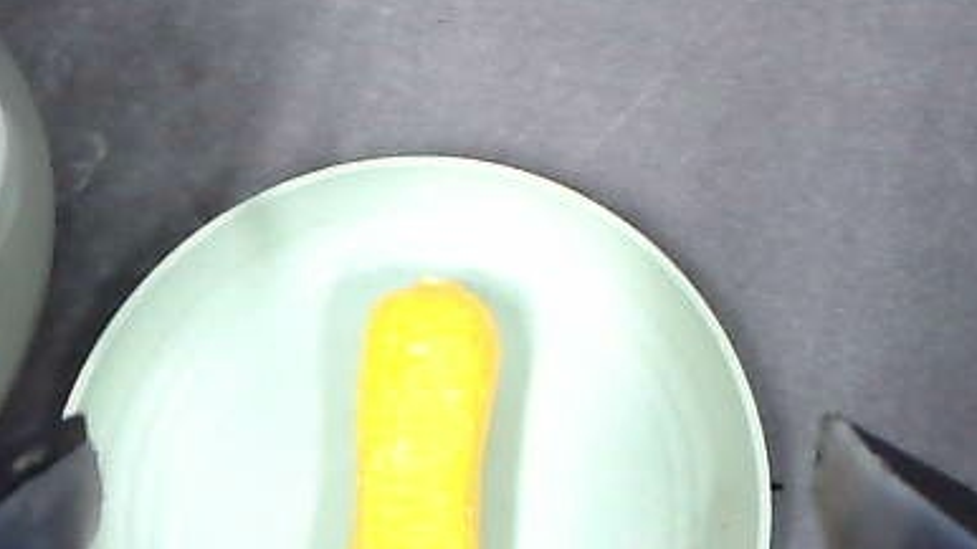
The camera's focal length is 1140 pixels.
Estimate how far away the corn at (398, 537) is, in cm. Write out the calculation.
Physical size ≈ 3.4 cm
Edge pixels: (351, 533), (480, 546)
Size in the image = √((480 − 351)² + (546 − 533)²) = 130 px
Depth = focal length × physical size ÷ size in the image = 1140 × 3.4 ÷ 130 = 29.8 cm
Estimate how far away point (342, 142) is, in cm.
38.9
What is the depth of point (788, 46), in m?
0.39
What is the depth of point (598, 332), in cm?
34.7
